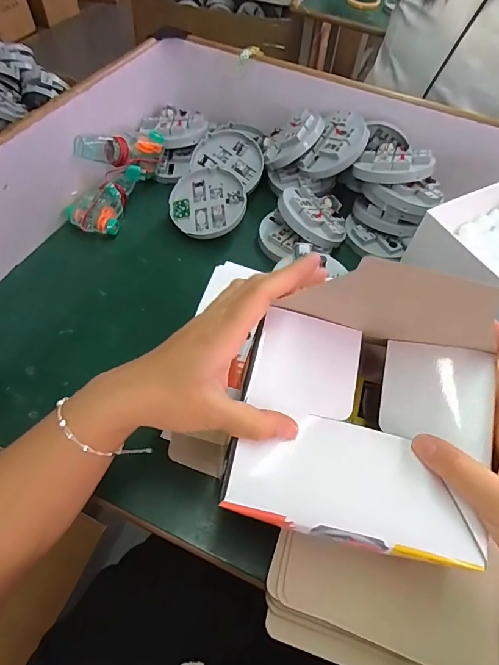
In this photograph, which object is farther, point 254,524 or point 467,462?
point 254,524

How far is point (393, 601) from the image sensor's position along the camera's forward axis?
0.312 metres

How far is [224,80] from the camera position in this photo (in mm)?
610

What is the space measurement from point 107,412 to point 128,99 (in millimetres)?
503

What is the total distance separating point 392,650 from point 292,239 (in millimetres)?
438

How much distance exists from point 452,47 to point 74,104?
0.632 meters

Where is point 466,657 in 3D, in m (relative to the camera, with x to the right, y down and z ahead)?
(0.160, 0.240, 0.293)

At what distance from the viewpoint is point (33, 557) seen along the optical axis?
287 millimetres

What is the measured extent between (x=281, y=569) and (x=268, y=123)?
2.010 ft

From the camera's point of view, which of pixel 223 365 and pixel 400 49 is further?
pixel 400 49

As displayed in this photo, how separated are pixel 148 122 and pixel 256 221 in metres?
0.245

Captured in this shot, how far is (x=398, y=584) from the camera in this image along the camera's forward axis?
0.316 m

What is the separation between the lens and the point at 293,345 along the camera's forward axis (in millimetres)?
290

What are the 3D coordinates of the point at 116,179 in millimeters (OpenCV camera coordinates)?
(-189, -217, 566)

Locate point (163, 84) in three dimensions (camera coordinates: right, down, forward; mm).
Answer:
(-133, -381, 612)

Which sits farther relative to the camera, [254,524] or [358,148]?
[358,148]

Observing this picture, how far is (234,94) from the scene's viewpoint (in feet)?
2.045

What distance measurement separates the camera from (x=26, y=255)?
50.2 cm

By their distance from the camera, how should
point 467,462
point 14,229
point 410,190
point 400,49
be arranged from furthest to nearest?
point 400,49
point 410,190
point 14,229
point 467,462

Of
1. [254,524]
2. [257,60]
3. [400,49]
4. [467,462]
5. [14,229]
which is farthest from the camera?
[400,49]

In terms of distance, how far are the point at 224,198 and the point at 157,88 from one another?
22.1 cm

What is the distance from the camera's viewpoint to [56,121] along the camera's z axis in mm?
469

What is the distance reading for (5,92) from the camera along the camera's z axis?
85.0 centimetres
